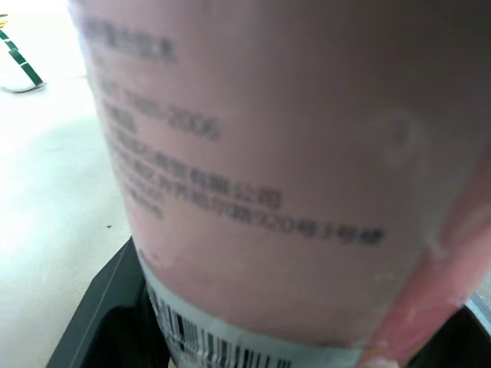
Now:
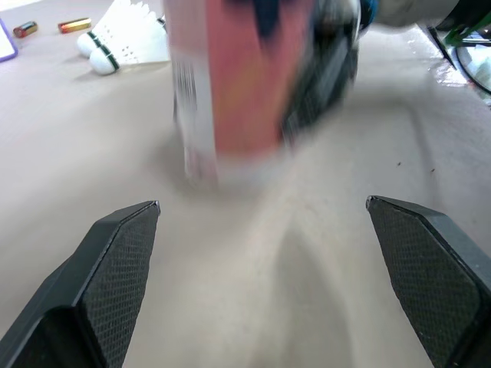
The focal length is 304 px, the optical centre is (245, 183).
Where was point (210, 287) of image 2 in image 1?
out of view
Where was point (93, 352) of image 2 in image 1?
on the gripper
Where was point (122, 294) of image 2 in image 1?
on the gripper
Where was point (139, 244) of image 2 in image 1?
on the gripper
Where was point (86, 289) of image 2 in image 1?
on the gripper
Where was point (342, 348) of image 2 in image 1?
out of view
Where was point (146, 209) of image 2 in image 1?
on the gripper
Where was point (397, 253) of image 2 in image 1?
on the gripper
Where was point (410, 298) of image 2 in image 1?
on the gripper
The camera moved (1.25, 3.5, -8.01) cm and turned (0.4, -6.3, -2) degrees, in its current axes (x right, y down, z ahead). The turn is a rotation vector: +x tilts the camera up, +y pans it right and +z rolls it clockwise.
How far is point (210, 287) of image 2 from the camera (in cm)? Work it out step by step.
Same point in image 1: out of view, so can't triangulate
Depth ≈ 11.9 cm
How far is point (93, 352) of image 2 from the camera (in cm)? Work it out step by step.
Same point in image 1: it moves with the camera, so can't triangulate
Depth ≈ 6.0 cm
